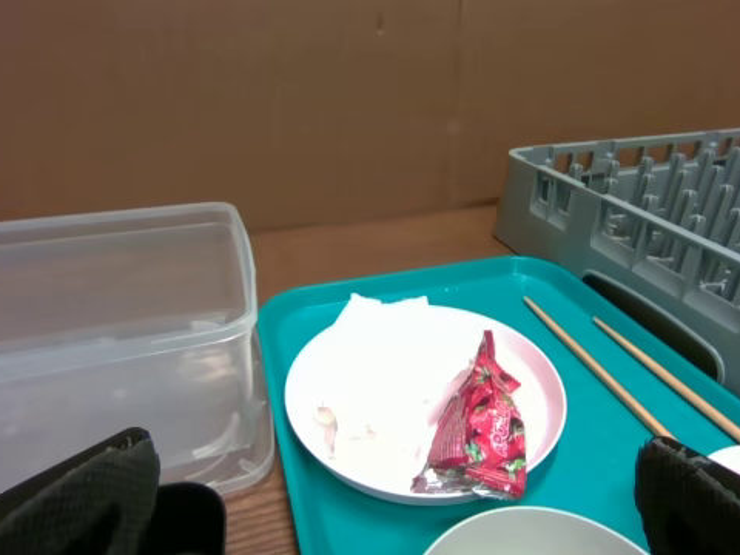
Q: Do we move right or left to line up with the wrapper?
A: right
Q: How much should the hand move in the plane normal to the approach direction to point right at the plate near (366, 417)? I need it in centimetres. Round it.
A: left by 2 cm, down by 16 cm
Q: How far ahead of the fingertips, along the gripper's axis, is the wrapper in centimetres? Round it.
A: 14 cm
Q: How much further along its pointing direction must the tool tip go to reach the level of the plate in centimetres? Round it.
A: 19 cm
